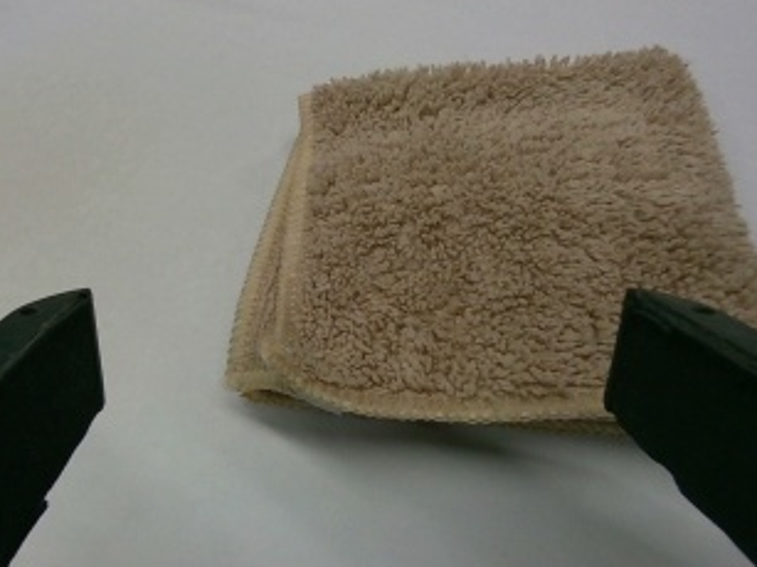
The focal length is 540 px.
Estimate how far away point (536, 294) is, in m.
0.136
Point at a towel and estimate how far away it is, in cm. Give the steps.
Location: (506, 235)
Endpoints: (251, 270), (747, 229)
Apparent span = √((747 − 251)² + (270 − 229)²) = 498 px
Physical span ≈ 13.3 cm
Depth = focal length × physical span ÷ apparent span = 540 × 13.3 ÷ 498 = 14.4 cm
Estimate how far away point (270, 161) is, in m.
0.210
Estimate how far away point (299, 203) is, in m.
0.168
